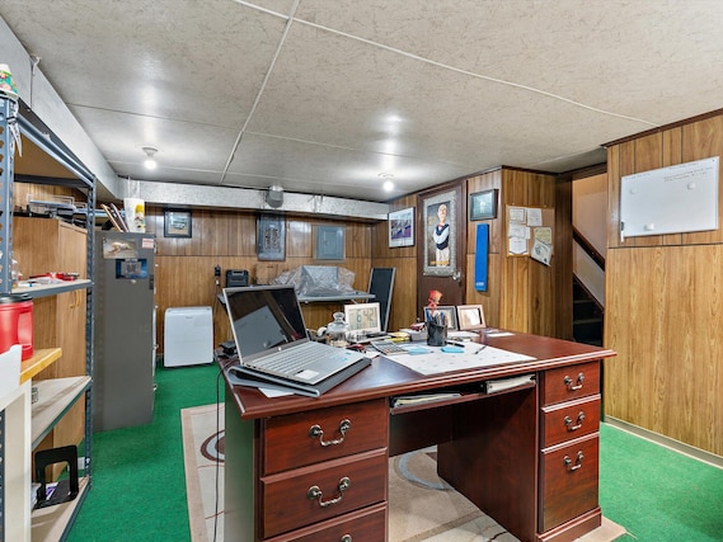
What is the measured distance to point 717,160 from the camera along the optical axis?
234cm

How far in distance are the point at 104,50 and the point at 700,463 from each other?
4.19 m

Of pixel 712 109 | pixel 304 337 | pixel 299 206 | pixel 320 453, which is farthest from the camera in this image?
pixel 299 206

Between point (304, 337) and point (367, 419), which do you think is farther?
point (304, 337)

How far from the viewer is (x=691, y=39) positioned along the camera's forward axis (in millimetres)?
1606

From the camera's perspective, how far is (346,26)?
1574mm

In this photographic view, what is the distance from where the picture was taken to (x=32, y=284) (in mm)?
1564

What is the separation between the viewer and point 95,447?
2585 millimetres

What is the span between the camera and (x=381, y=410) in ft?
4.21

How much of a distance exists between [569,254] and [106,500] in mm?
4471

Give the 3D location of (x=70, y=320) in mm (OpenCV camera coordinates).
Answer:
(-1939, 331, 2485)

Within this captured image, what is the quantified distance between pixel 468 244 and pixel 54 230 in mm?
3582

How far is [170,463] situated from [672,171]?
393 centimetres

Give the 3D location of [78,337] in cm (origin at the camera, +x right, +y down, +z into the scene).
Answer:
(-199, 47, 262)

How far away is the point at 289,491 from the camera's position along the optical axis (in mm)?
1132

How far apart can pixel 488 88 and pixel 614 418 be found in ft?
9.00

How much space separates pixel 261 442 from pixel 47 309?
6.42 ft

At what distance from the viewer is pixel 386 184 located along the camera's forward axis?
4.53m

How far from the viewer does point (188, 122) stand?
8.75 feet

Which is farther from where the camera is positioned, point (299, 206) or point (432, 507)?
point (299, 206)

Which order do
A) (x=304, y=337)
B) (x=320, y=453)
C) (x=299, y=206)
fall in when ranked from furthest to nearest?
(x=299, y=206) > (x=304, y=337) > (x=320, y=453)

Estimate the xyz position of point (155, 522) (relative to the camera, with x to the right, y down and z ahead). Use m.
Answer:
(-1.01, 1.24, 1.83)

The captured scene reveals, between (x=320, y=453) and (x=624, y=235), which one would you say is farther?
(x=624, y=235)
